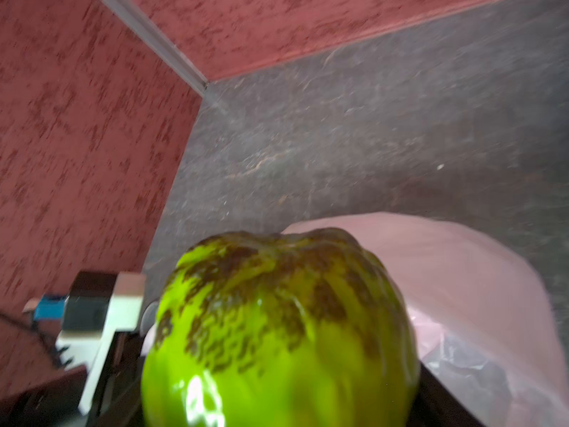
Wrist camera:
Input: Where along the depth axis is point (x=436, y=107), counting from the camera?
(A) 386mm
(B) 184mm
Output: A
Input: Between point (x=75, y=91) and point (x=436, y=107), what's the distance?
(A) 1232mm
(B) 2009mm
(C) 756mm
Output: C
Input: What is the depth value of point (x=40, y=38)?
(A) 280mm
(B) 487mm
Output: B
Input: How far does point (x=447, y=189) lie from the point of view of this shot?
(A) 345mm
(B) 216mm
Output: A
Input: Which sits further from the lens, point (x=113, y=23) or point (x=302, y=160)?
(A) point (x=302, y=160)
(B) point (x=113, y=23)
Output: B
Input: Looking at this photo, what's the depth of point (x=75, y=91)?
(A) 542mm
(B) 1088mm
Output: A
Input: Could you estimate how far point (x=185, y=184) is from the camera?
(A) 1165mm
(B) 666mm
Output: B
